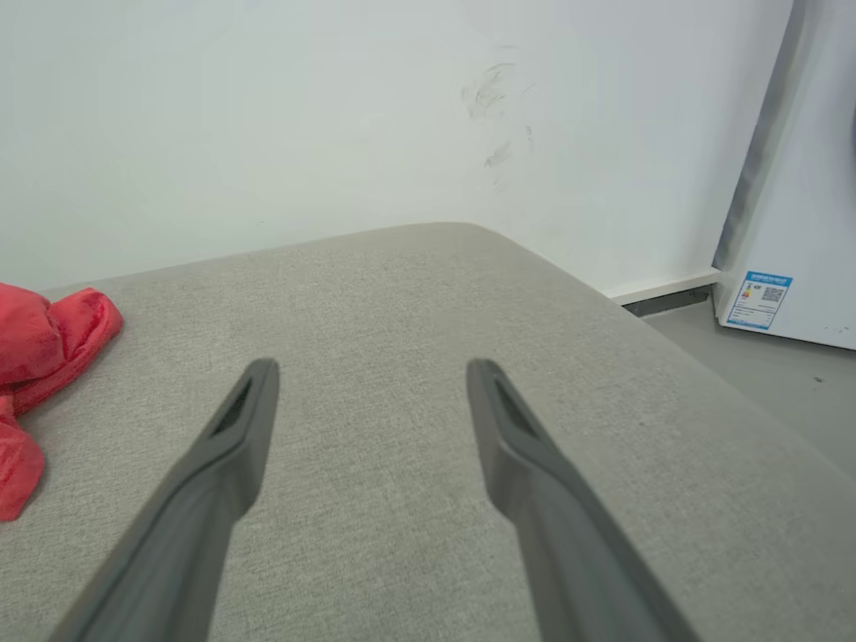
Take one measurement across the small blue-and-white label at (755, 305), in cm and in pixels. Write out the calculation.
Actual size ≈ 9.8 cm
Endpoints: (746, 326), (770, 274)
Size in the image = √((770 − 746)² + (326 − 274)²) = 57 px
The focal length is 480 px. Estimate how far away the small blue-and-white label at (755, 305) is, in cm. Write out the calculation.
Distance from the camera = focal length × actual size / size in the image = 480 × 9.8 / 57 = 82.5 cm
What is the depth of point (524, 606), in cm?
19.6
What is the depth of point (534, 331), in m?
0.341
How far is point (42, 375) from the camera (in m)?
0.285
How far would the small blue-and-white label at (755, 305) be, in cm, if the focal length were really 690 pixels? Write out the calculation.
Distance from the camera = focal length × actual size / size in the image = 690 × 9.8 / 57 = 118.6 cm
